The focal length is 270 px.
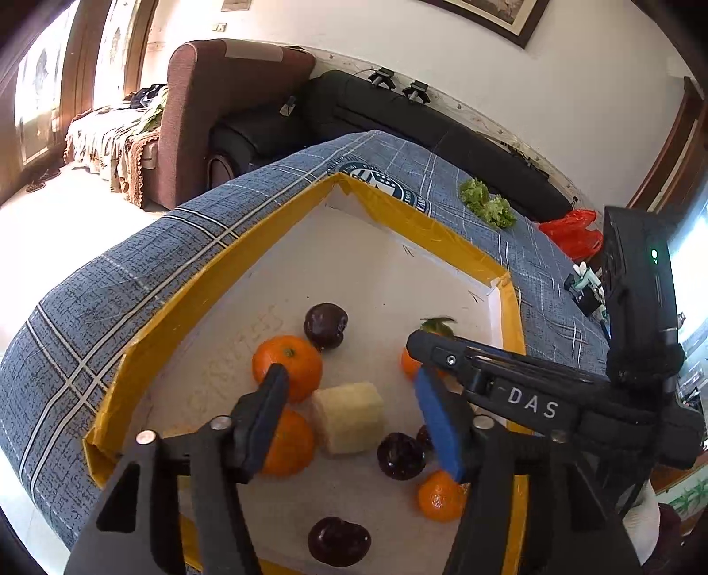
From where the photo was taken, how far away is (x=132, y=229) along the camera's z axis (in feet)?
3.380

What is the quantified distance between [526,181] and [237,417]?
1.707 metres

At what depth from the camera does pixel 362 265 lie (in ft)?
0.803

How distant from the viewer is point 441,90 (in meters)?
1.217

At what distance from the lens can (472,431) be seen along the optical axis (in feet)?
0.222

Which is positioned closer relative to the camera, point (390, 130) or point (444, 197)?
point (444, 197)

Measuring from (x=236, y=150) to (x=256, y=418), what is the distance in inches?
49.66

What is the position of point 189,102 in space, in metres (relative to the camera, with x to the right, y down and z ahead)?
(-0.670, -0.800, 0.744)

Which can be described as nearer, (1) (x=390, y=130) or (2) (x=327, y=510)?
(2) (x=327, y=510)

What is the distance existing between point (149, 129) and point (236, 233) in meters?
1.540

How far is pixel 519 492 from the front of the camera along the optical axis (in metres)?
0.115

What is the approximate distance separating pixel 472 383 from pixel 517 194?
1.601 metres

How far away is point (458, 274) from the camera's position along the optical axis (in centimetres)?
29.7

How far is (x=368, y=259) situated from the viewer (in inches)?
9.97

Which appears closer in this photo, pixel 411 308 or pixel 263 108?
pixel 411 308

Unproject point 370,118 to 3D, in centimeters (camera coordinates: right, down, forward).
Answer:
(9.4, -96.8, 124.1)

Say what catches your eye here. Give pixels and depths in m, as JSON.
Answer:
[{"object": "yellow-rimmed white tray", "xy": [199, 282], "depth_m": 0.128}, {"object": "red bag", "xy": [572, 231], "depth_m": 0.941}, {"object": "pale fruit chunk", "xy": [348, 418], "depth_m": 0.118}]

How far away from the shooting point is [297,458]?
0.352ft
